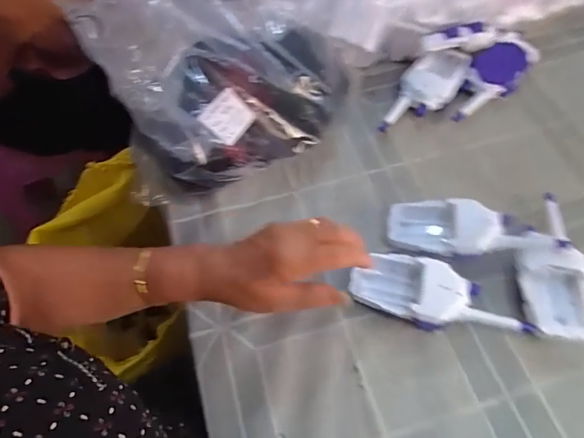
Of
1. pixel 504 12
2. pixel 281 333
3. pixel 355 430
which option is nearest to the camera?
pixel 355 430

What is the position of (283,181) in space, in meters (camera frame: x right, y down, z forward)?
(-0.010, -0.046, 0.505)

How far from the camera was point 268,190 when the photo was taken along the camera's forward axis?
0.503 meters

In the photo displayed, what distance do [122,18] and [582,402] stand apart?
54.8cm

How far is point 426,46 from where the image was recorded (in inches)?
21.93

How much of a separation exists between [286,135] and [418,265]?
0.647 feet

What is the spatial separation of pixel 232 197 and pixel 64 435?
310mm

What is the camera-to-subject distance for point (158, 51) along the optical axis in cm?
40.7

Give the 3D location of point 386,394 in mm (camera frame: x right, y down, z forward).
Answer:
(86, 159, 380)

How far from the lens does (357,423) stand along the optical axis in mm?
370

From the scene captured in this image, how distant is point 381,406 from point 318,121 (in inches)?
11.89

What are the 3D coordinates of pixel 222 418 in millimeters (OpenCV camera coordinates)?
(-61, 176, 370)

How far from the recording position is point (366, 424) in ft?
1.212

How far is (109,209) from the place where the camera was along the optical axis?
59.2 centimetres

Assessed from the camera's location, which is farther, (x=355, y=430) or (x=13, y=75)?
(x=13, y=75)

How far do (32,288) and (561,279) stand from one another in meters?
0.489

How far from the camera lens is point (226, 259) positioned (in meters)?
0.357

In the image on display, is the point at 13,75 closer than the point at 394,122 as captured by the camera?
No

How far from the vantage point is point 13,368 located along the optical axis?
236mm

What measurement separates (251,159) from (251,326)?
0.166m

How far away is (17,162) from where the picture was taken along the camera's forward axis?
866 millimetres

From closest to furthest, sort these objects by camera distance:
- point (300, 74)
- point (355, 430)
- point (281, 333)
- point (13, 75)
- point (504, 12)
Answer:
point (355, 430), point (281, 333), point (300, 74), point (504, 12), point (13, 75)

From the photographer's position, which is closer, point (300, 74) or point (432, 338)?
point (432, 338)
